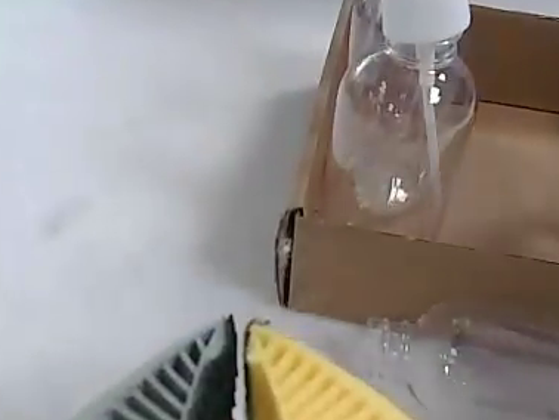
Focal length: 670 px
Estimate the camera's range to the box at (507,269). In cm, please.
About 24 centimeters.
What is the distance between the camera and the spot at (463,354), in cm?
About 26 centimeters.
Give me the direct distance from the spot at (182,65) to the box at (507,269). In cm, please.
About 23 centimeters.
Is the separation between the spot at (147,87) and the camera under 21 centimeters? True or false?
False.
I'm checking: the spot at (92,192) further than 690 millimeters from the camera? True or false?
False.
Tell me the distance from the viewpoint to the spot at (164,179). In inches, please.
About 13 inches.
